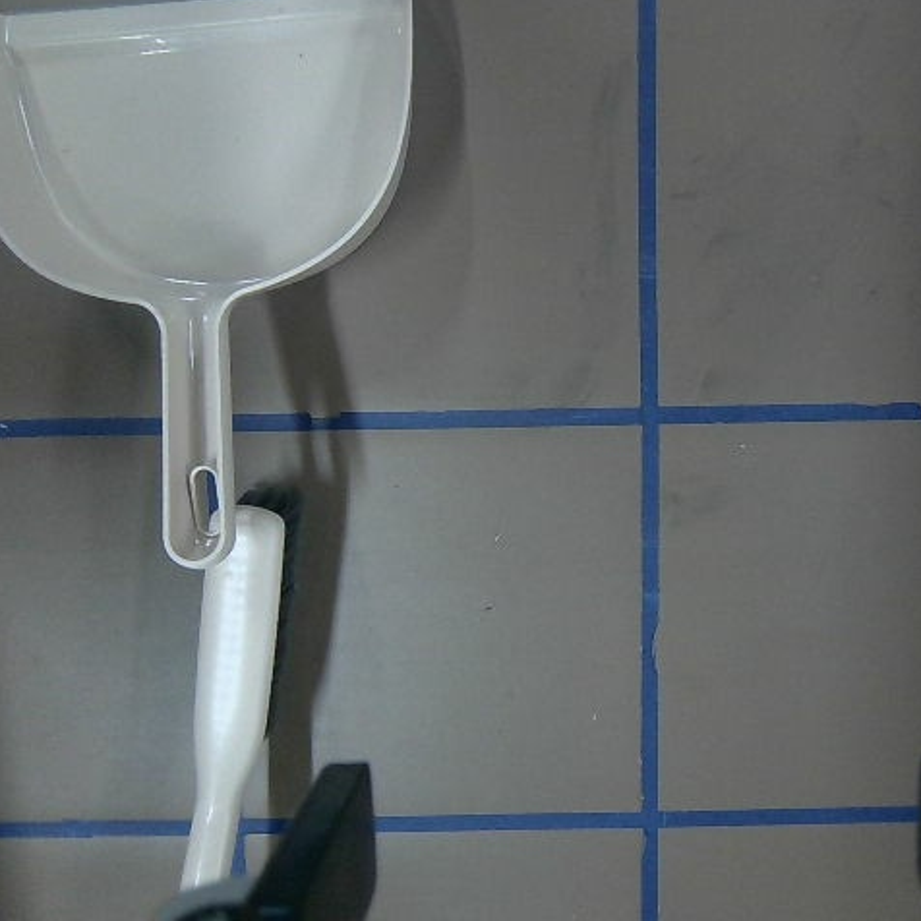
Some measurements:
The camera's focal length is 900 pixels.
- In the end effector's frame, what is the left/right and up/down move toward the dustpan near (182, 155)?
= Left 22.6 centimeters, up 18.6 centimeters
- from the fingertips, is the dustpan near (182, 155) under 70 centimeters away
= Yes
